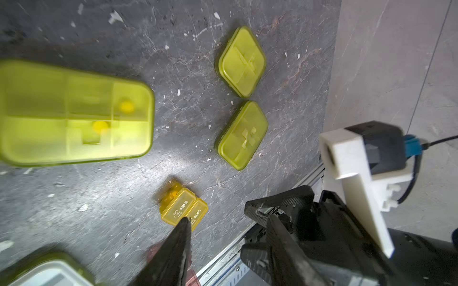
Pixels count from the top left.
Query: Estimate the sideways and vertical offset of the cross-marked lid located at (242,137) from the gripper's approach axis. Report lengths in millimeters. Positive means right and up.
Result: (22, -23)
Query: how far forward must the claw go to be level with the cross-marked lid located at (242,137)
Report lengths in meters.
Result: 0.155
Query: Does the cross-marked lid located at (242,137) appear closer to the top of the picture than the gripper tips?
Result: yes
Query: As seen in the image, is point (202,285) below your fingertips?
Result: yes
